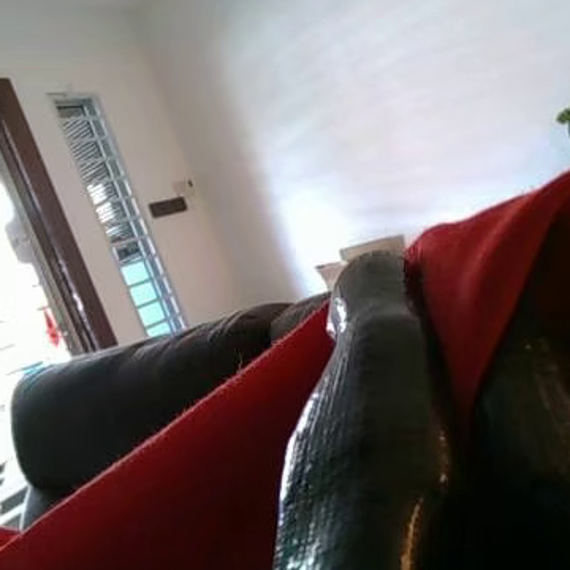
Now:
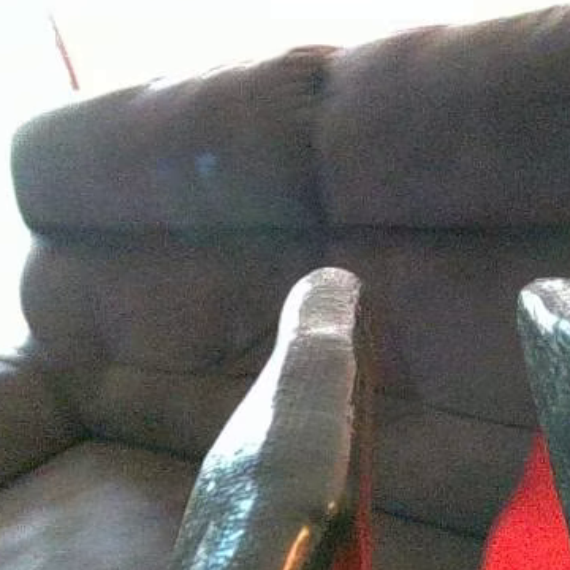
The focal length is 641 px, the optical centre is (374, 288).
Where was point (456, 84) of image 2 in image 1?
hidden
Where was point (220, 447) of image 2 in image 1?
on the gripper
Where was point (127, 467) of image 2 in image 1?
out of view
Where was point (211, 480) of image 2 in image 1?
on the gripper
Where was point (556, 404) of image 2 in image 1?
on the gripper
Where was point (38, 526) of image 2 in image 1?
out of view
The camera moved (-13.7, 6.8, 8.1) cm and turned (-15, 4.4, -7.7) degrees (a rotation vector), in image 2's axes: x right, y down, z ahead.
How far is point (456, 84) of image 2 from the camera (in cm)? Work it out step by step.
In image 1: hidden, so can't triangulate
Depth by eye ≈ 59.2 cm
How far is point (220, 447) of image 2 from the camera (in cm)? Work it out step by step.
In image 1: it moves with the camera, so can't triangulate
Depth by eye ≈ 6.2 cm
